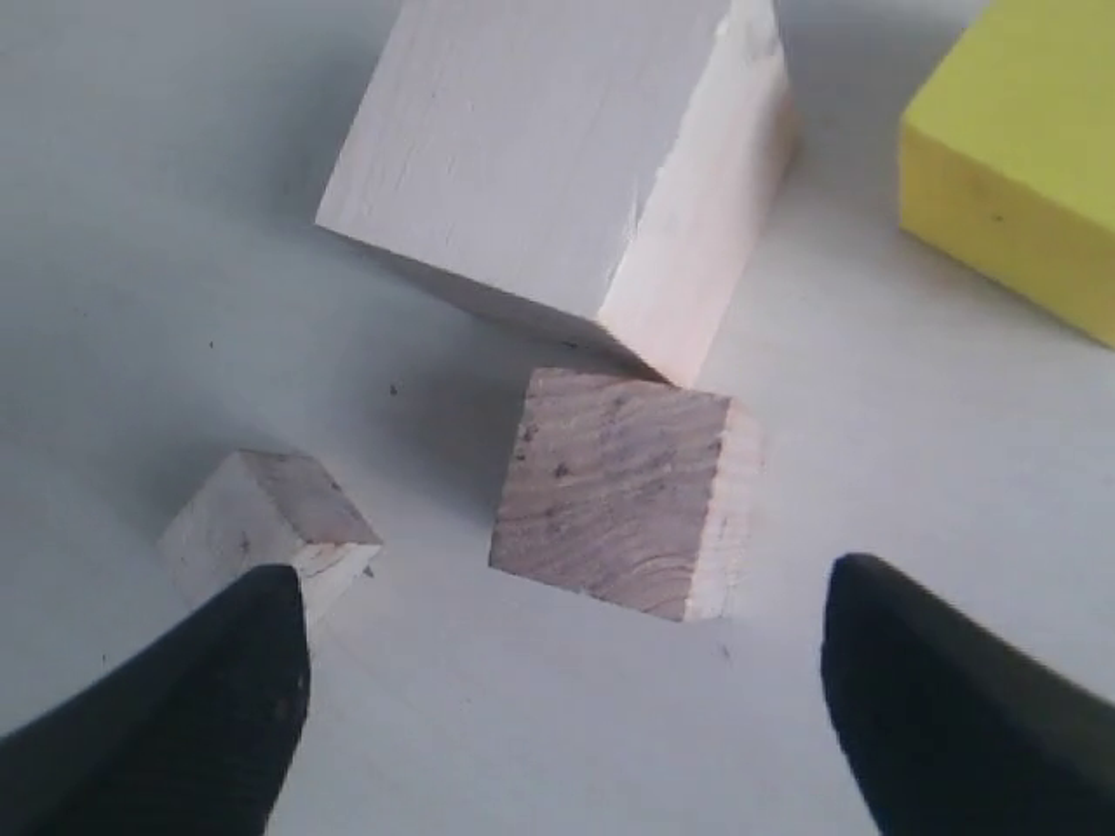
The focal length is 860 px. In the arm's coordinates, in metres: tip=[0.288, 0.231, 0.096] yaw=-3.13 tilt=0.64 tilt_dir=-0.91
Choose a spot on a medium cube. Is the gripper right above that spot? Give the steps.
Medium cube: pixel (619, 490)
Where the gripper would land: (685, 585)
Offset right in the picture ≈ -0.015 m
Offset up in the picture ≈ 0.020 m
Picture right, in the arm's axes = (cos(yaw), sin(yaw)) = (cos(-3.13), sin(-3.13)) = (-1.000, -0.012)
Picture up, in the arm's axes = (-sin(yaw), cos(yaw)) = (0.012, -1.000)
Move = offset right · picture right + offset up · picture up = -0.015 · (-1.000, -0.012) + 0.020 · (0.012, -1.000) = (0.015, -0.020) m
Goal = tip + move = (0.288, 0.231) + (0.015, -0.020) = (0.303, 0.211) m
Distance to move = √(0.015² + (-0.020)²) = 0.025 m
Lined up (within 0.02 m)? 0.025 ≥ 0.02, so no
